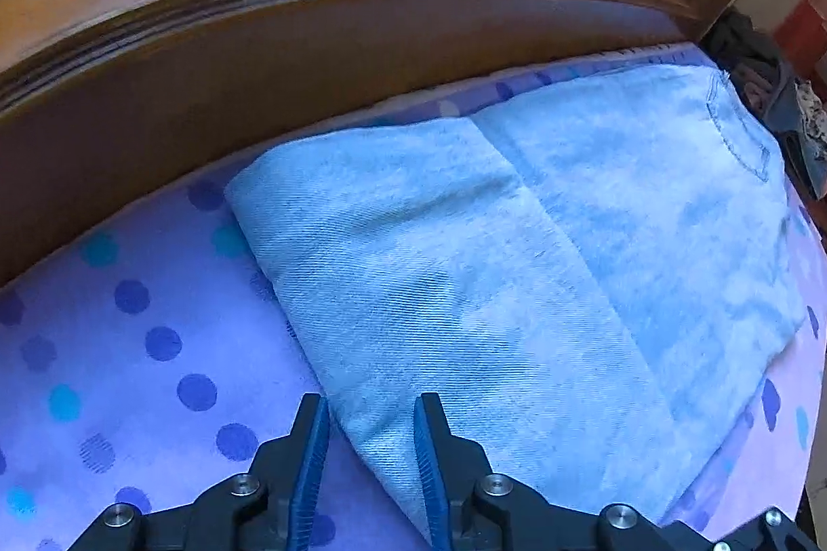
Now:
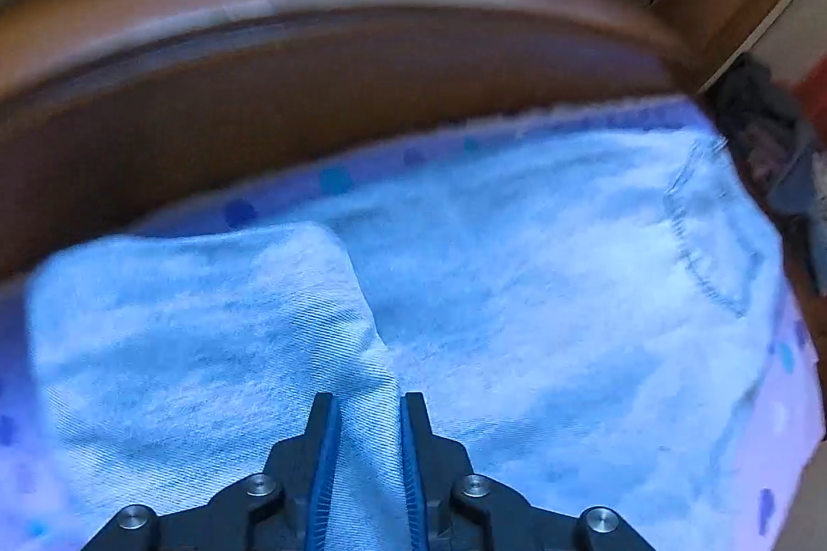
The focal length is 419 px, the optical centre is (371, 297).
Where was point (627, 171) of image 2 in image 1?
[677, 90]
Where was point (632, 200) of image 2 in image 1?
[689, 106]
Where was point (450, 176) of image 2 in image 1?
[611, 81]
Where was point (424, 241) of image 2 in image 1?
[618, 111]
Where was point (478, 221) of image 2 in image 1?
[632, 106]
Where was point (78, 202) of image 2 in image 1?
[468, 53]
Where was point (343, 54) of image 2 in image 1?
[578, 5]
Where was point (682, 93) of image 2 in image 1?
[689, 42]
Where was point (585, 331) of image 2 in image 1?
[695, 168]
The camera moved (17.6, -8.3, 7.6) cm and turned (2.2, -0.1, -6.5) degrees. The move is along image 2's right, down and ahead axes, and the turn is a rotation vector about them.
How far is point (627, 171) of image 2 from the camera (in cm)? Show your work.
Match in image 1: (677, 90)
Lens distortion: too large to triangulate
Depth by eye ≈ 24.3 cm
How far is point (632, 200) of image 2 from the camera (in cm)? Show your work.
Match in image 1: (689, 106)
Lens distortion: too large to triangulate
Depth by eye ≈ 23.6 cm
